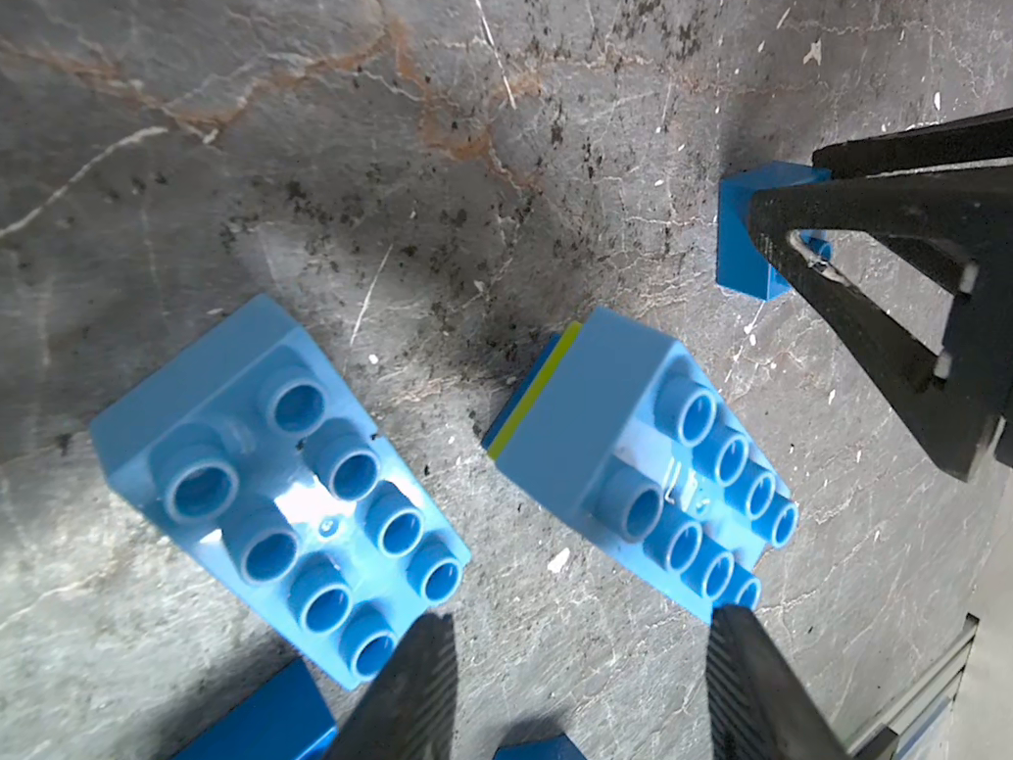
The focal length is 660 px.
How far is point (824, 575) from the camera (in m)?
0.333
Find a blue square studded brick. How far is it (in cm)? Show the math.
Location: (619, 441)
Edges: (600, 547), (714, 390)
Span in the image = √((714 − 600)² + (547 − 390)²) = 194 px
Real span ≈ 3.1 cm
Depth = focal length × real span / span in the image = 660 × 3.1 / 194 = 10.5 cm
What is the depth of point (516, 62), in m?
0.138
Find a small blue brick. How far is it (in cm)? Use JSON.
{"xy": [241, 445], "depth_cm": 10.0}
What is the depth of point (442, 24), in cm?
12.5
